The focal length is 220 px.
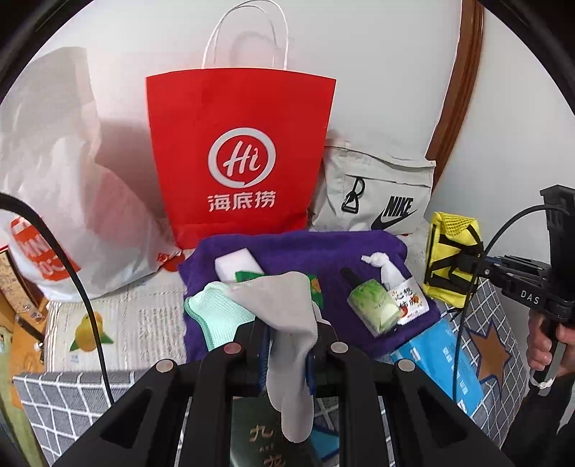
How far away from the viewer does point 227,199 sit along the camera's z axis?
295mm

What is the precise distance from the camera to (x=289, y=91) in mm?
208

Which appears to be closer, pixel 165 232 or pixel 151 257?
pixel 151 257

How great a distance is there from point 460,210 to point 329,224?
510mm

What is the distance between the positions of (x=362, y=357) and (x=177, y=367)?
69mm

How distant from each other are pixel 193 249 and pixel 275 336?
29.3 cm

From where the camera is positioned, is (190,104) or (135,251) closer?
(190,104)

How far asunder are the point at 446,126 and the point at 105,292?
35.29 inches

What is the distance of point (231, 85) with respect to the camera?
0.187 m

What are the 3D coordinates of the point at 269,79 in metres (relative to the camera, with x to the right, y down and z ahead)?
(-0.015, -0.191, 0.193)

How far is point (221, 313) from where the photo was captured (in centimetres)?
13.6

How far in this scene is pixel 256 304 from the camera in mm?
101

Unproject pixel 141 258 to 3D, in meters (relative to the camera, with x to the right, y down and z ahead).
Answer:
(-0.200, 0.012, 0.265)

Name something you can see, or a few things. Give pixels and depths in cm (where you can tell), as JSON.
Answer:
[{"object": "green packet", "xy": [248, 277]}, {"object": "grey cloth", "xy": [288, 323], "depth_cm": 9.0}]

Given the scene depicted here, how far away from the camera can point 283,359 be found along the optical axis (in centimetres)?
9.9

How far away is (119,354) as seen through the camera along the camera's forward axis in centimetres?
20.5

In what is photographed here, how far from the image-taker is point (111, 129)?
0.250 m

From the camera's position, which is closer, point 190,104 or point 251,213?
point 190,104
